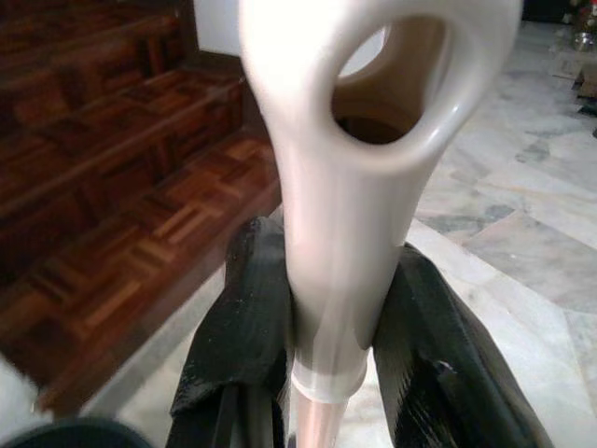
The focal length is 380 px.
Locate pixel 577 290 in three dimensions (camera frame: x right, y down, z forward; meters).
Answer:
(0.728, 0.180, 0.985)

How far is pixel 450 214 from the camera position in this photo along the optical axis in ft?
3.975

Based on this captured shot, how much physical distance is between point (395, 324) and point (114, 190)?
929 millimetres

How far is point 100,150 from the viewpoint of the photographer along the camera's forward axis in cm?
83.4

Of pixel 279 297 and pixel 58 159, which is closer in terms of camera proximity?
pixel 279 297

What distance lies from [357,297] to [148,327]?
79.3 cm

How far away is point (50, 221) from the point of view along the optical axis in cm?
79.0

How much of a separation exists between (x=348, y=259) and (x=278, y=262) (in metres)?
0.017

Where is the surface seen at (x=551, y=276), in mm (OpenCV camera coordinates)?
(682, 148, 1019)

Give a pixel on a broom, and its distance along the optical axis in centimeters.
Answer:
[347,186], 5.5 centimeters

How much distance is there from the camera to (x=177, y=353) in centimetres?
84.7

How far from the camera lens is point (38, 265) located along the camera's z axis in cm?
80.2

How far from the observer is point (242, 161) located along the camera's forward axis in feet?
3.583

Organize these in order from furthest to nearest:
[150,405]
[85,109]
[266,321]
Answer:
1. [85,109]
2. [150,405]
3. [266,321]

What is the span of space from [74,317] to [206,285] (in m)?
0.271

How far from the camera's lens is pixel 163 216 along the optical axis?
0.903m

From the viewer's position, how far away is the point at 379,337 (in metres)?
0.078

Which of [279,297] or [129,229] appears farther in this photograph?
[129,229]
